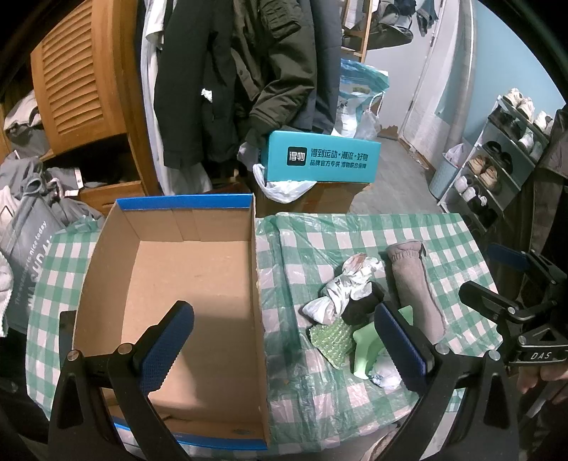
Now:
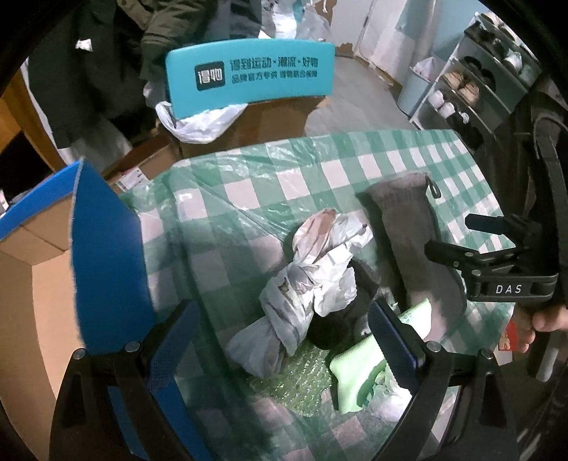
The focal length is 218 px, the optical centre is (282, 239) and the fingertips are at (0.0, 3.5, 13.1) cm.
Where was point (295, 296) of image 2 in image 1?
[343, 287]
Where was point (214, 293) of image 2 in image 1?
[296, 285]
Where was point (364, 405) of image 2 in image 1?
[369, 376]
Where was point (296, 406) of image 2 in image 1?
[331, 356]
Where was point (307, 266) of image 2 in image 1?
[350, 275]
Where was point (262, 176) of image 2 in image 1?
[327, 232]
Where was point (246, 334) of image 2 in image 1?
[316, 301]
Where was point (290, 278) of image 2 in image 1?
[341, 279]
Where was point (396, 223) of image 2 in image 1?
[400, 269]
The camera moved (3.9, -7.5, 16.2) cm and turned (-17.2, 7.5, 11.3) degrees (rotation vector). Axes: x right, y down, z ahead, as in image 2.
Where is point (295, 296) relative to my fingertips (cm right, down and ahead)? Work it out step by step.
Match in image 1: (343, 287)
Lens distortion: small
Without the rotation = (343, 287) rotated by (17.2, -7.5, -11.3) degrees = (314, 211)
Parallax in y = 211 - 296 = -85 px
Pixels from centre = 211 - 239 = -28 px
Depth = (focal length * move down - pixels from centre * move ahead) / parallax = (218 * (-7.5) - (-28) * 16.2) / (-85) = (-1635 - (-453.6)) / (-85) = -1181.4 / (-85) = 13.9 cm
Right of the camera = (x - centre x) * depth / focal length = (295 - 282) * 13.9 / 218 = 0.8 cm
Down from the camera = (y - centre y) * depth / focal length = (296 - 239) * 13.9 / 218 = 3.6 cm
Offset = (right, down, depth) - fingertips = (0.8, 3.6, 13.9) - (0.0, 3.5, 13.1) = (0.8, 0.1, 0.8) cm
Between the fingers? maybe
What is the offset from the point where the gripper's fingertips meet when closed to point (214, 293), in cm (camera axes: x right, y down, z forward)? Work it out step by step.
Match in image 1: (296, 285)
Lens distortion: small
Without the rotation = (296, 285) rotated by (17.2, -7.5, -11.3) degrees = (270, 218)
Parallax in y = 218 - 293 = -75 px
Pixels from centre = 218 - 239 = -21 px
Depth = (focal length * move down - pixels from centre * move ahead) / parallax = (218 * (-7.5) - (-21) * 16.2) / (-75) = (-1635 - (-340.2)) / (-75) = -1294.8 / (-75) = 17.3 cm
Right of the camera: about -5.8 cm
Down from the camera: about 4.5 cm
Offset = (right, down, depth) - fingertips = (-5.8, 4.5, 17.3) - (0.0, 3.5, 13.1) = (-5.8, 1.0, 4.2) cm
Between the fingers? no
